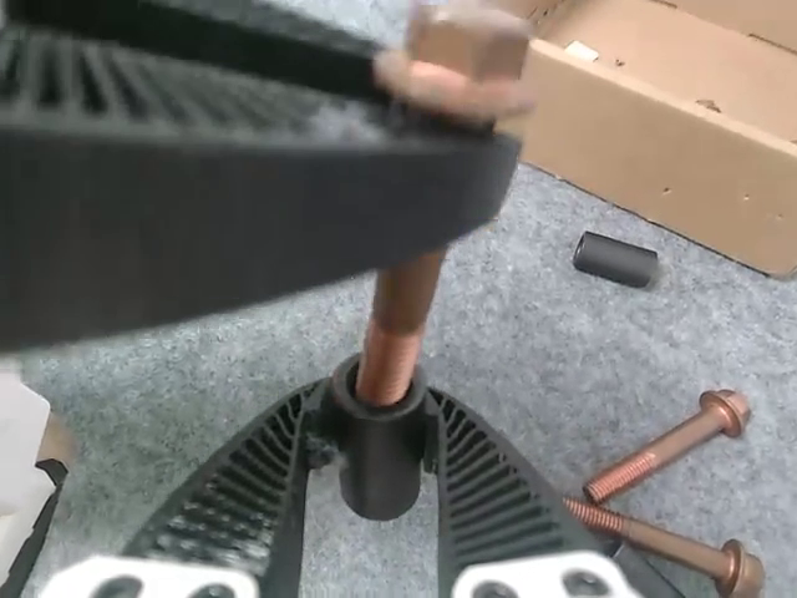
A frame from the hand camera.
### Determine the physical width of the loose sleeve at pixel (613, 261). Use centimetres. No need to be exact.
2 centimetres.

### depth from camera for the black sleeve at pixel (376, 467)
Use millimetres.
117 millimetres.

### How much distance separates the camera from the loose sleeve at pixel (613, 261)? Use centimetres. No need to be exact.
26 centimetres.

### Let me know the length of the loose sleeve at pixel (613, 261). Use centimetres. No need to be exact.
4 centimetres.

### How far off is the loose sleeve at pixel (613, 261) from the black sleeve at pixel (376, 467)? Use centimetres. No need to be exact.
18 centimetres.

